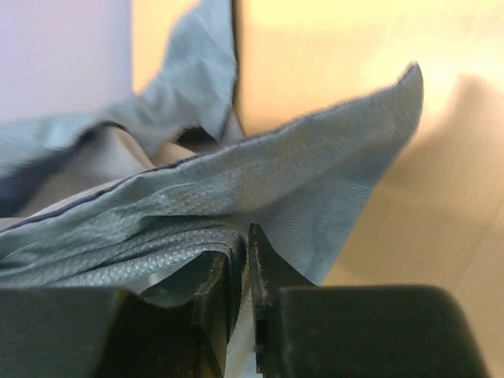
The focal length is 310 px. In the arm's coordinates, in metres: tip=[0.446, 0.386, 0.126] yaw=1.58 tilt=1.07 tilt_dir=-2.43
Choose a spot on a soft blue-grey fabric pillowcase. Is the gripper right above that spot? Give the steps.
Soft blue-grey fabric pillowcase: pixel (276, 190)
Where the gripper would land: (296, 219)
Offset right in the picture: about 0.001 m
Offset up in the picture: about 0.018 m
Picture right, in the arm's axes = (cos(yaw), sin(yaw)) = (cos(1.58), sin(1.58)) = (-0.009, 1.000)
Picture up, in the arm's axes = (-sin(yaw), cos(yaw)) = (-1.000, -0.009)
Move = offset right * picture right + offset up * picture up = 0.001 * (-0.009, 1.000) + 0.018 * (-1.000, -0.009) = (-0.018, 0.001) m
Goal = tip + move = (0.446, 0.386) + (-0.018, 0.001) = (0.428, 0.387) m
Length of the move = sqrt((-0.018)^2 + 0.001^2) = 0.018 m
Lined up (within 0.02 m)? 0.018 < 0.02, so yes
